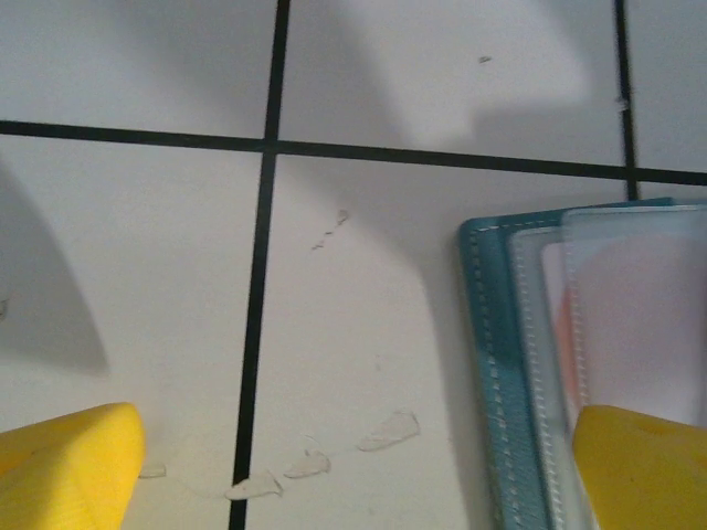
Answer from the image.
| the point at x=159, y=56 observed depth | 4.6 in |
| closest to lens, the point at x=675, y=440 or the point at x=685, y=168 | the point at x=675, y=440 |
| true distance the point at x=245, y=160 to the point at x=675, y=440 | 4.3 in |
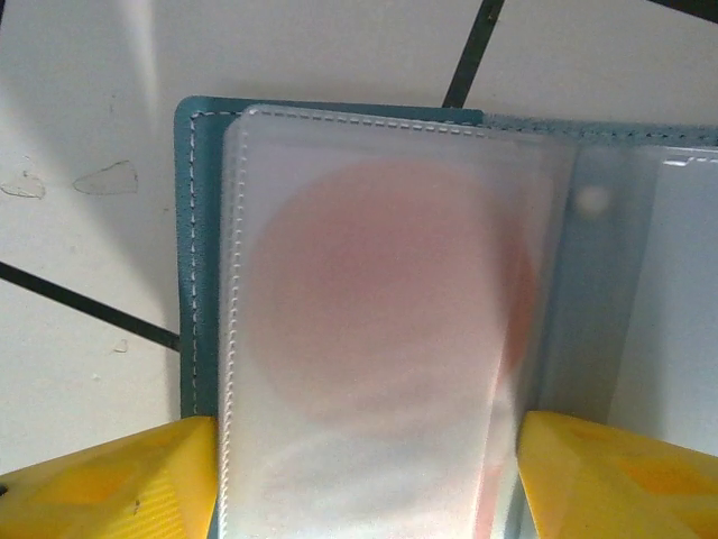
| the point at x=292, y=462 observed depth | 3.5 in |
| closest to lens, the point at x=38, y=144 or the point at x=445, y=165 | the point at x=445, y=165 |
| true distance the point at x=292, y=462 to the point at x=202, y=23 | 3.6 in |
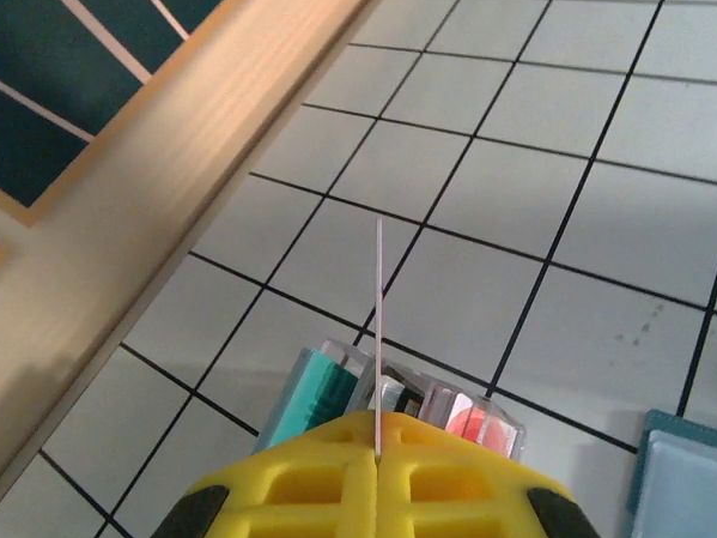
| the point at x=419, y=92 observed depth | 18.2 in |
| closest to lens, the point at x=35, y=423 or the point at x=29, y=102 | the point at x=29, y=102 |
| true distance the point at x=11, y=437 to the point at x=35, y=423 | 0.7 in |
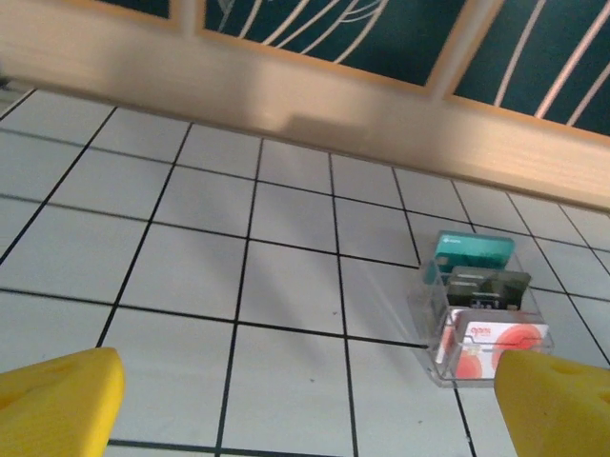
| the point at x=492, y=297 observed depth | 13.9 in |
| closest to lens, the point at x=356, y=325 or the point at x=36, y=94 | the point at x=356, y=325 |
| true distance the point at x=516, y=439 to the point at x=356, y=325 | 10.6 in |
